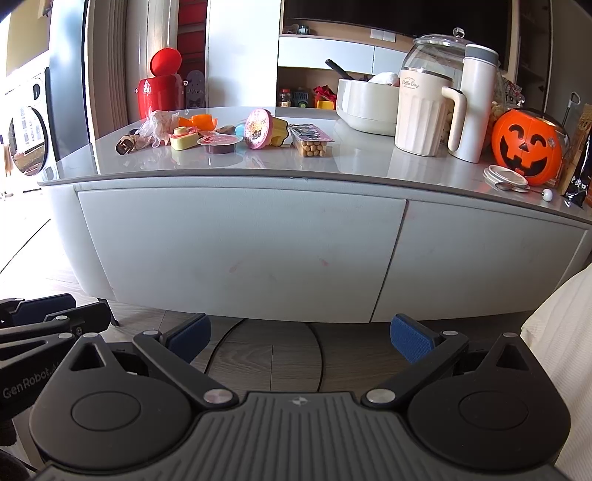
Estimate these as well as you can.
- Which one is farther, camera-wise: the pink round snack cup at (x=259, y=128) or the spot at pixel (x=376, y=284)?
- the spot at pixel (x=376, y=284)
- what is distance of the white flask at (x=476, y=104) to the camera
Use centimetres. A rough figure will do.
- about 37 centimetres
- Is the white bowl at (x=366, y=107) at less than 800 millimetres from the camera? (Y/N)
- Y
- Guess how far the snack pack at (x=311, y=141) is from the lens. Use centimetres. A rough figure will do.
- about 32 centimetres
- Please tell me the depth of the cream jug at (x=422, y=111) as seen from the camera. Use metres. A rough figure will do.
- about 0.36 metres
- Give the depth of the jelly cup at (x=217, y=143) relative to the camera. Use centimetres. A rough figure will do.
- about 34 centimetres
